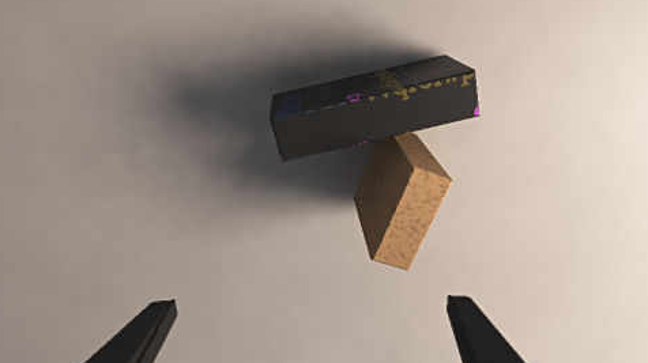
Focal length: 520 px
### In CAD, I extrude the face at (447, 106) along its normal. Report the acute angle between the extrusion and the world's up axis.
0 degrees

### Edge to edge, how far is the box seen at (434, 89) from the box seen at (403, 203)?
0.6 cm

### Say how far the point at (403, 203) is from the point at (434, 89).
4.6 cm

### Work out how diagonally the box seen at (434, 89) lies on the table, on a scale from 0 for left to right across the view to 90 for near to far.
13 degrees

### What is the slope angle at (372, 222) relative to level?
90 degrees

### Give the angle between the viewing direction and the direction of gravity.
21 degrees

